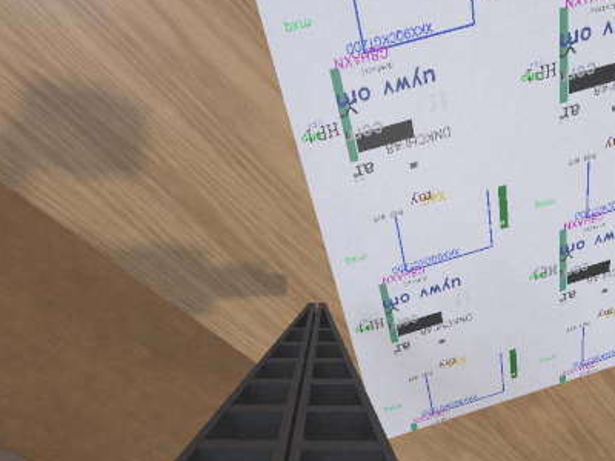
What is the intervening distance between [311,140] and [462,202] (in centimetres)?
9.0

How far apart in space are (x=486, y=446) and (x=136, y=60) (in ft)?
1.083

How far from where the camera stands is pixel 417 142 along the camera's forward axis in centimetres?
15.9

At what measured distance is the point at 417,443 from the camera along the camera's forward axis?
0.216m

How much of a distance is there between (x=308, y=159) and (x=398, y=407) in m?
0.178

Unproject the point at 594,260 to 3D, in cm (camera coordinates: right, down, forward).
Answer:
(18.4, 1.9, 18.5)

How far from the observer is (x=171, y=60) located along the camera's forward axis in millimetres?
145

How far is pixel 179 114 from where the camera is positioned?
0.150 metres

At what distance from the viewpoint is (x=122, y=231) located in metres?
0.163

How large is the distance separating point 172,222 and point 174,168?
0.088ft

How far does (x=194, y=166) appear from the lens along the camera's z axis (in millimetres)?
157

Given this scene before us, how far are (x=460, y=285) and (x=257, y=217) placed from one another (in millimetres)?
128

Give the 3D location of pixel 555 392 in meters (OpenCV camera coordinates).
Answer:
(0.186, 0.121, 0.213)

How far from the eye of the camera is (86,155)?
0.153 metres

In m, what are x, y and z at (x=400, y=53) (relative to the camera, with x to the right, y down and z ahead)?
(0.044, -0.083, 0.148)

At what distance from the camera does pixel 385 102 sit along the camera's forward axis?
0.503 ft

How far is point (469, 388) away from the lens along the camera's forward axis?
0.205 metres
